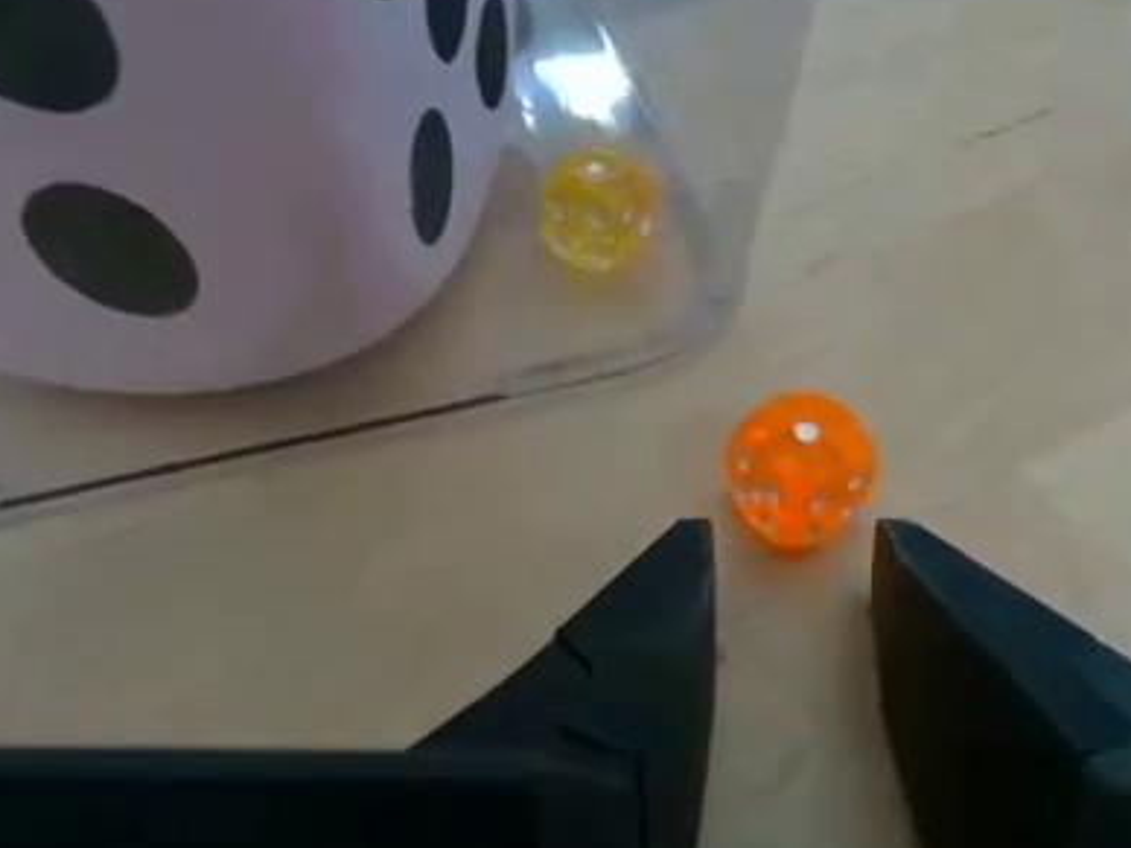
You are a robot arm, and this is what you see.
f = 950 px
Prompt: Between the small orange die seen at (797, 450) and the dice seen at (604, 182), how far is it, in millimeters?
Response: Around 57 mm.

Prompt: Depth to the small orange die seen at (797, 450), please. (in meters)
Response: About 0.119 m from the camera.

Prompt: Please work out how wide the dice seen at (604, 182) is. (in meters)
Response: I'd estimate 0.018 m.

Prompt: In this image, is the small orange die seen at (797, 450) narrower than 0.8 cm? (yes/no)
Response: No

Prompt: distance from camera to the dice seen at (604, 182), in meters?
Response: Looks like 0.148 m.

